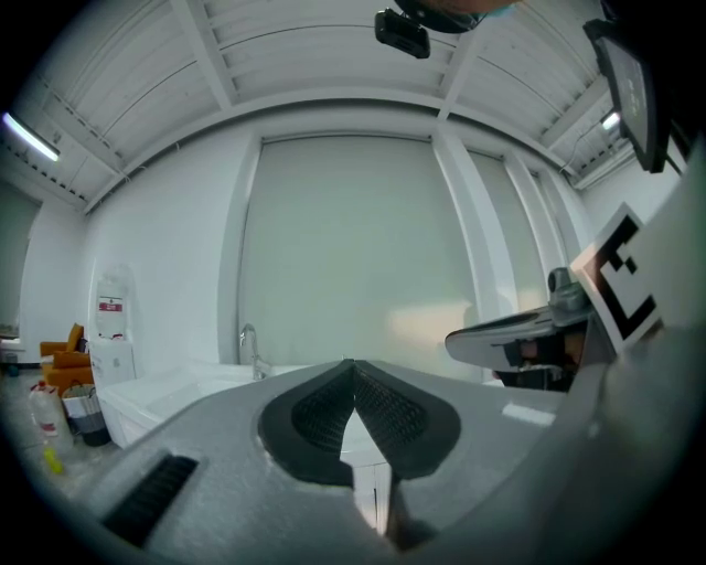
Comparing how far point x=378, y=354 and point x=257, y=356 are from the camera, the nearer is point x=257, y=356.
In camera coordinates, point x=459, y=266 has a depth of 1025 mm.
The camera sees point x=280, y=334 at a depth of 873 mm.
